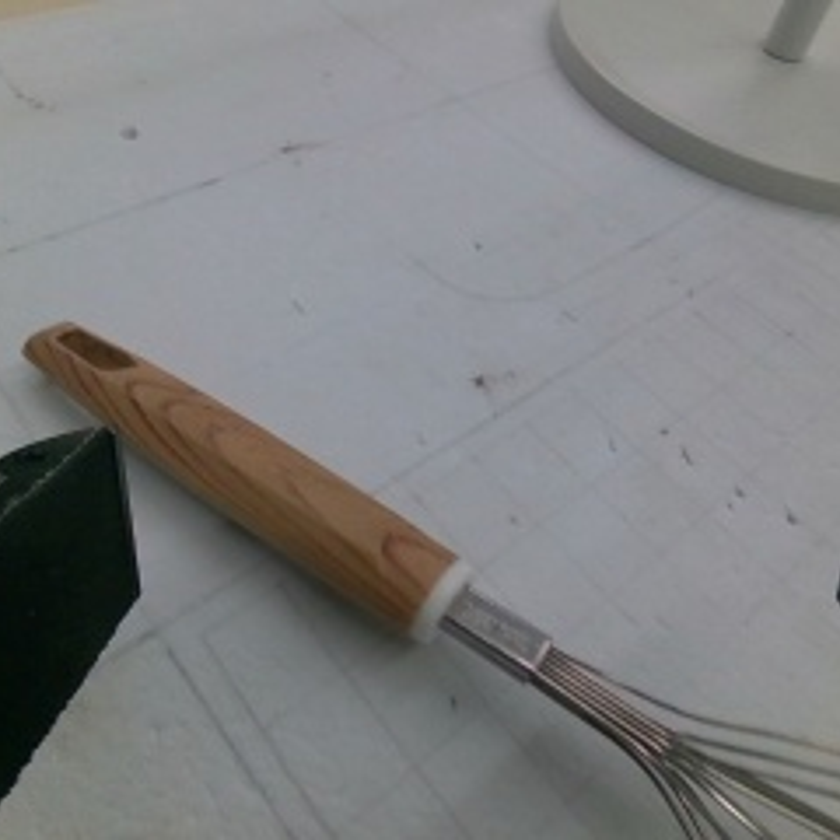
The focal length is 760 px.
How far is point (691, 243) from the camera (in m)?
0.265
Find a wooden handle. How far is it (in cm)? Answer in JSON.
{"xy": [379, 561], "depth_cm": 15.0}
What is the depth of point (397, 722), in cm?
15.1
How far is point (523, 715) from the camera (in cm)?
15.6
